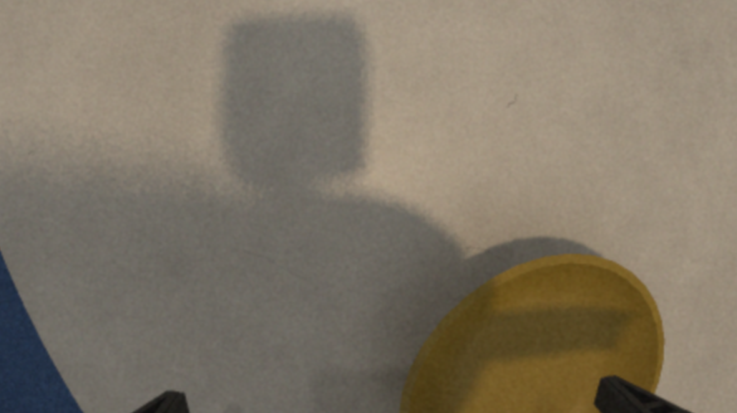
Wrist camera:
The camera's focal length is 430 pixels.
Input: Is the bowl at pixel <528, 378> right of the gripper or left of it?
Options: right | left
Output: right
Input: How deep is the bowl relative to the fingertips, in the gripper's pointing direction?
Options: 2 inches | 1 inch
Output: 2 inches
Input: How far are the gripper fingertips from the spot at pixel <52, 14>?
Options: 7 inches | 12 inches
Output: 7 inches
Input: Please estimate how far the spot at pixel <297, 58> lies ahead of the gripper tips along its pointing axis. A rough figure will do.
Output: 2 inches
